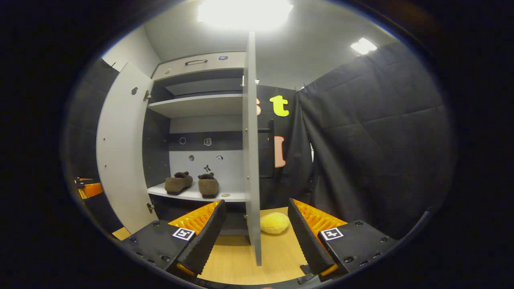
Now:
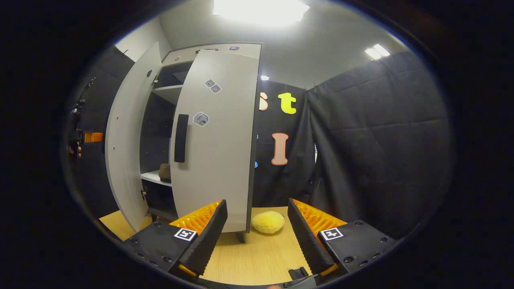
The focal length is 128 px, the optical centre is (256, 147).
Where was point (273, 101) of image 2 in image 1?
[265, 105]
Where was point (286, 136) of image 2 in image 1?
[281, 139]
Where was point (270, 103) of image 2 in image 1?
[262, 107]
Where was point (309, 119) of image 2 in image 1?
[302, 119]
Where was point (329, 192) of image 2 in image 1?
[330, 188]
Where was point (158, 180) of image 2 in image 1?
[165, 193]
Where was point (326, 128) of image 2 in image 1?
[320, 127]
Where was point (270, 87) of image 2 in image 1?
[261, 92]
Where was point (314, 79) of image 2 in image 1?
[303, 80]
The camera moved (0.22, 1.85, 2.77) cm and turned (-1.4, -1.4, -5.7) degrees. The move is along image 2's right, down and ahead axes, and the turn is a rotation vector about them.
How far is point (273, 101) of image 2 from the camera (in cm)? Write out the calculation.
Same point in image 1: (265, 105)
Lens distortion: too large to triangulate
Estimated depth ≈ 111.6 cm
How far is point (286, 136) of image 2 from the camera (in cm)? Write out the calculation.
Same point in image 1: (281, 139)
Lens distortion: small
Without the rotation = (281, 139) rotated by (1.4, 1.4, 5.7) degrees = (285, 139)
Disparity in y = 139 − 136 = 3 px, too small to triangulate
Estimated depth ≈ 110.8 cm
